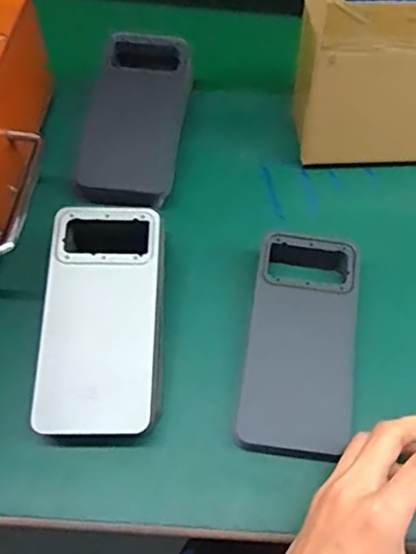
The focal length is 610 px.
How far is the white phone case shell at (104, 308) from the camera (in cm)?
40.8
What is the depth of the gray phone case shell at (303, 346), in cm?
42.6
